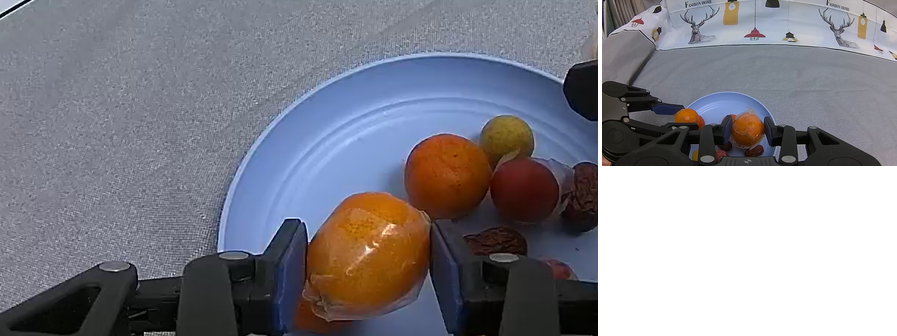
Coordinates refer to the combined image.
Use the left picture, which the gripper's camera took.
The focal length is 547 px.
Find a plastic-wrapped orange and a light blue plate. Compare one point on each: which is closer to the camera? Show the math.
Plastic-wrapped orange: pixel (367, 264), depth ≈ 13.8 cm
Light blue plate: pixel (329, 137), depth ≈ 26.4 cm
Comparison: 13.8 < 26.4
Answer: plastic-wrapped orange
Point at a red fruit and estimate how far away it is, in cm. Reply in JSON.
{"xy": [523, 190], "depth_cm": 22.4}
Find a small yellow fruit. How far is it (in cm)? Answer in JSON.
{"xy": [508, 137], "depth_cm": 24.7}
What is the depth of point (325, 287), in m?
0.140
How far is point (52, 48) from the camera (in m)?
0.319
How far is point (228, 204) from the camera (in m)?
0.220
